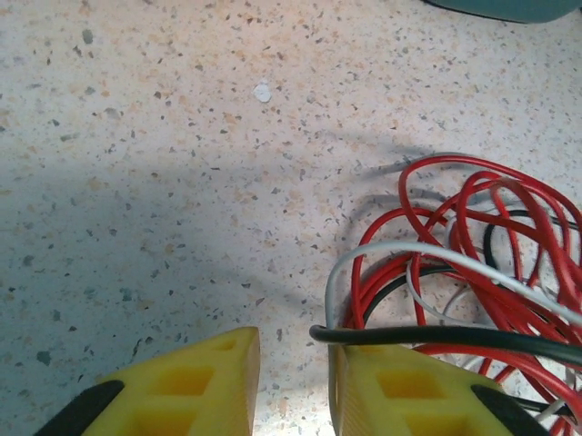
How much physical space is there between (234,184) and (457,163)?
11.4 cm

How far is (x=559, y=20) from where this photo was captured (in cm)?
23.1

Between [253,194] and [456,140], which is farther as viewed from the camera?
[456,140]

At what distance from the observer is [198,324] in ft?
0.391

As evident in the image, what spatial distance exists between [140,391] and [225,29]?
133 millimetres

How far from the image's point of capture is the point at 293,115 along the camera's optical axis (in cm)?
14.6

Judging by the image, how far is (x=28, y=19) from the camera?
0.115 m

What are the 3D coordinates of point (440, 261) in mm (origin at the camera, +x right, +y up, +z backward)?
(67, -20, -158)

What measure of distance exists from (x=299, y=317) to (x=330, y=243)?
31mm

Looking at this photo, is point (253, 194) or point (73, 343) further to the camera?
point (253, 194)

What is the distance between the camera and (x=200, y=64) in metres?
0.135

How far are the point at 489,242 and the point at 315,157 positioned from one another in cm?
9.9

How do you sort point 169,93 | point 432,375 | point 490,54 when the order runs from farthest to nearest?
point 490,54 > point 169,93 > point 432,375

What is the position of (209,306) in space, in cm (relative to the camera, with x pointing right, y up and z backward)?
(-2.8, -3.1, -12.2)

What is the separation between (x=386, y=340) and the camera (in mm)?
68

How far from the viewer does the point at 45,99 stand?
0.113 m

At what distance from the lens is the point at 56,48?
117 mm
